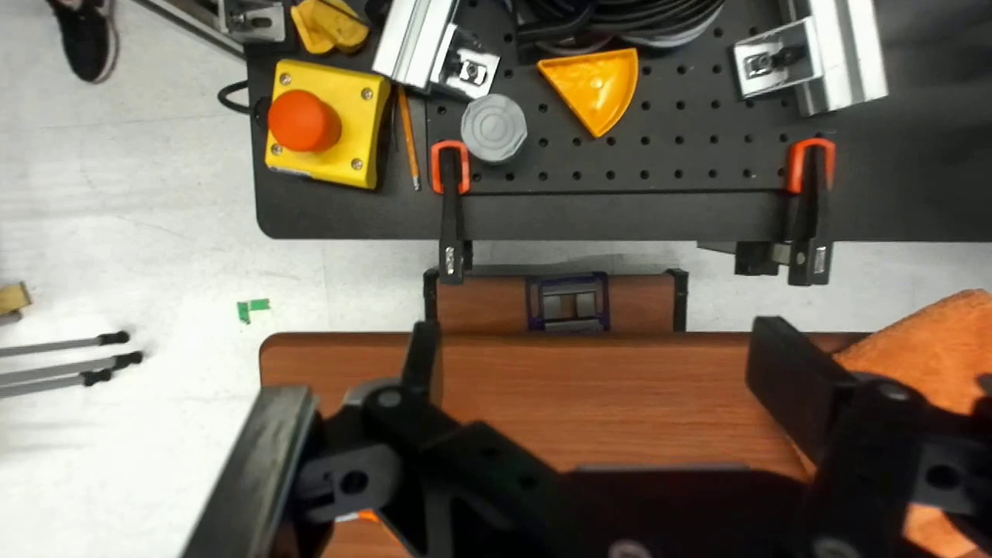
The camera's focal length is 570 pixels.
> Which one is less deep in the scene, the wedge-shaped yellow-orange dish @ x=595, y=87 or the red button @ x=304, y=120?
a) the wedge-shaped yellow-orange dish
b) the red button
b)
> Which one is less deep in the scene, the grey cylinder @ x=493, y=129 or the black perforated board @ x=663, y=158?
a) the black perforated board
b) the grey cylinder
b)
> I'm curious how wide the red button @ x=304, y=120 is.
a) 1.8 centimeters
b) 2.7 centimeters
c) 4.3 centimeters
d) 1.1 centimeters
c)
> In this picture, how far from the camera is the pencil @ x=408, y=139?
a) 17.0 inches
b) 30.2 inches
a)
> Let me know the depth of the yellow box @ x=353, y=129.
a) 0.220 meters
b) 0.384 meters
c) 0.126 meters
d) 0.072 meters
b)
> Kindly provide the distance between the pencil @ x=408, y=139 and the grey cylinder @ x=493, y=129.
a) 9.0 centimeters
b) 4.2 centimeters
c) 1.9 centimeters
a)
